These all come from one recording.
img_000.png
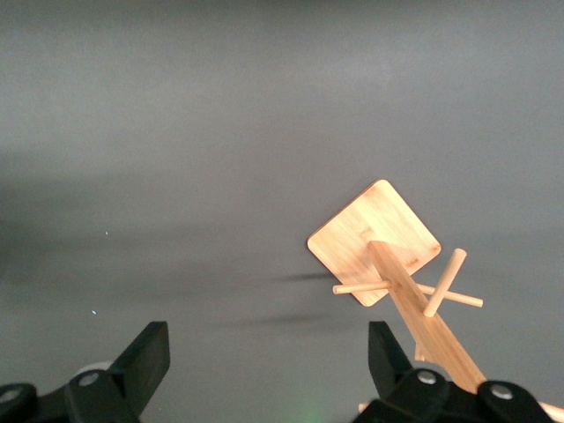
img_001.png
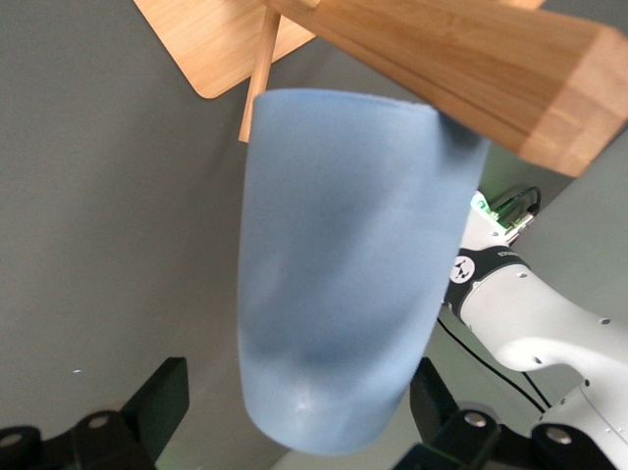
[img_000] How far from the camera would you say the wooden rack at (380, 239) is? 54.2 cm.
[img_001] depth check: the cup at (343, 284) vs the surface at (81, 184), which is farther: The surface at (81, 184).
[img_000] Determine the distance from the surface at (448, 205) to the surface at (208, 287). 41.5 cm.
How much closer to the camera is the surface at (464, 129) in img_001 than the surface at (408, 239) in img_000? 44.6 cm.
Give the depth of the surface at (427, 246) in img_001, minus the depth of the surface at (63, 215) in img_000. -44.4 cm.
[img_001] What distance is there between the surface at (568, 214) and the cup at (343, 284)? 71.2 cm.
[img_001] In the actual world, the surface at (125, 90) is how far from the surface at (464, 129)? 33.8 cm.
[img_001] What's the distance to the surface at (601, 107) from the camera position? 7.5 cm.
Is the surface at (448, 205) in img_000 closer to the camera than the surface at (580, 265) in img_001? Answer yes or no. Yes.
